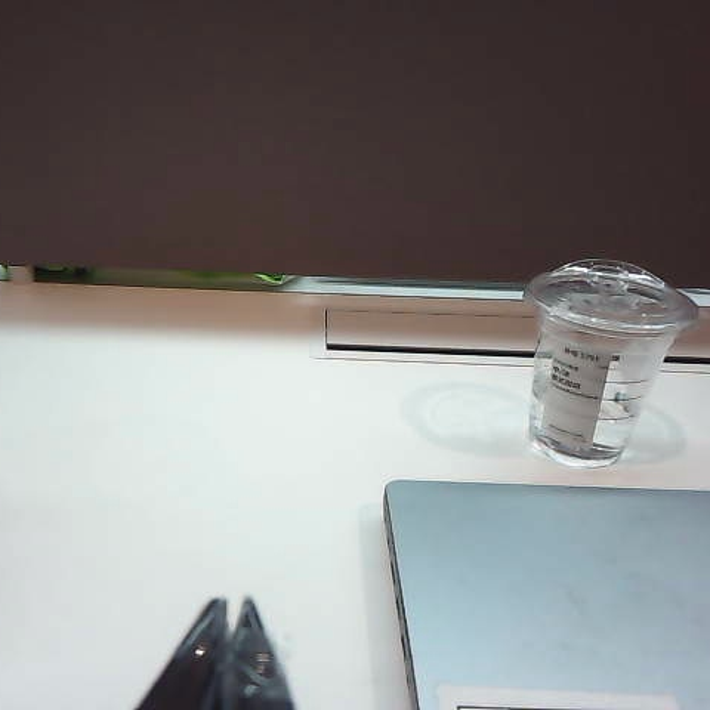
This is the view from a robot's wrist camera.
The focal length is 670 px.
(1) Tell me how far into the scene the coffee cup seen at <604, 363> sits, measured from the camera.
Solution: That's 38.7 cm.
(2) Tell me how far into the scene the laptop seen at <582, 593> sits, measured from the camera.
Solution: That's 30.2 cm.
(3) Operator question: is the coffee cup seen at <604, 363> to the gripper's left in this view? Yes or no?
Solution: no
(4) How far should the hand move laterally to line up with the laptop seen at <582, 593>?
Solution: That's 13.5 cm to the right.
